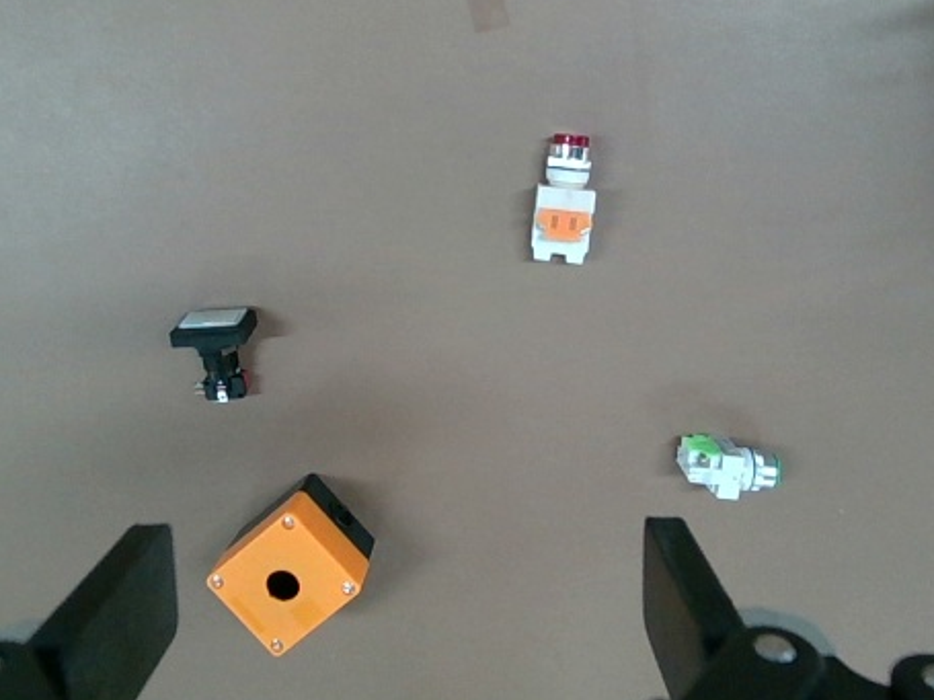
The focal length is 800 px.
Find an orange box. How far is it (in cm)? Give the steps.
Position in the image: (296, 567)
Opposite edges: (254, 521), (336, 613)
Span in pixels = √((336 − 254)² + (613 − 521)²) = 123 px
Real span ≈ 7.9 cm
Depth = focal length × real span / span in pixels = 800 × 7.9 / 123 = 51.4 cm
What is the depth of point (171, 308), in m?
0.555
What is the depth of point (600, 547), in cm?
56.8
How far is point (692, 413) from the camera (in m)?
0.551
